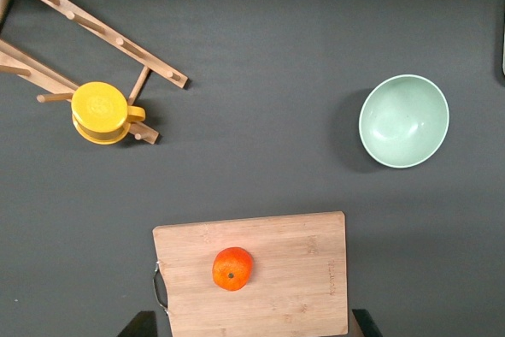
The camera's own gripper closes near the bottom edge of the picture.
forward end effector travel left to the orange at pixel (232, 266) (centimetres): 35.9
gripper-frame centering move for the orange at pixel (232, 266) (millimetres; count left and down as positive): (59, 65)
